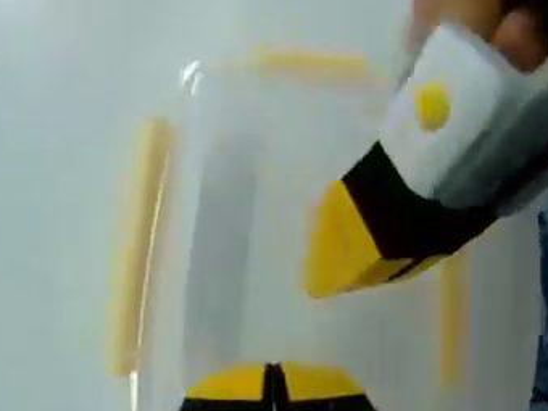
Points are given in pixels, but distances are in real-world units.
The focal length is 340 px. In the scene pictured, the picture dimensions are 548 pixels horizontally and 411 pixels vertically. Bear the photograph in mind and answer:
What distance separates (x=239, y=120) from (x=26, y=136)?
0.192 metres

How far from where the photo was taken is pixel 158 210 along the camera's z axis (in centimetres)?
22.0

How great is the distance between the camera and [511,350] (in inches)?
7.69

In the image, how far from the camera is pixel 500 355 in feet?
0.639

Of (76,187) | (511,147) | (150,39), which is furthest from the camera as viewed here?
(150,39)

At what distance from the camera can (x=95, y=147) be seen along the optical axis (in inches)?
9.17

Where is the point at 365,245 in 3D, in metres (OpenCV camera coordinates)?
(0.023, 0.010, 0.083)

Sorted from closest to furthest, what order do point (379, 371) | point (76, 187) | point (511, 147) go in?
point (511, 147) → point (379, 371) → point (76, 187)

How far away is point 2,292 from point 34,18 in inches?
12.16

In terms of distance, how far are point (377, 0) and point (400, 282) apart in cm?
26.5

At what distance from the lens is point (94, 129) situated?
0.778 feet

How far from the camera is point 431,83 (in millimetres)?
54

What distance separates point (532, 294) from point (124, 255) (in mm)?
310

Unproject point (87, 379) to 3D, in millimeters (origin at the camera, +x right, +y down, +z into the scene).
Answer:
(-128, 121, 186)

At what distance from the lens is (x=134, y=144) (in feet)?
0.767

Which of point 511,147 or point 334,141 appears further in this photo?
point 334,141

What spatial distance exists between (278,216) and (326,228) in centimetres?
12.0

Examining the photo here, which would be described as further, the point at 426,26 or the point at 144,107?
the point at 144,107

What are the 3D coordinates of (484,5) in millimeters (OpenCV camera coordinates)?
(42, -40, 49)

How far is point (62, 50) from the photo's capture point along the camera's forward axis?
10.34 inches

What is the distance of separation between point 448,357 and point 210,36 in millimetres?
313

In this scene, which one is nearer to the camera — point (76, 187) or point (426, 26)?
point (426, 26)

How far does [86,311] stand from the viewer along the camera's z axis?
200 millimetres
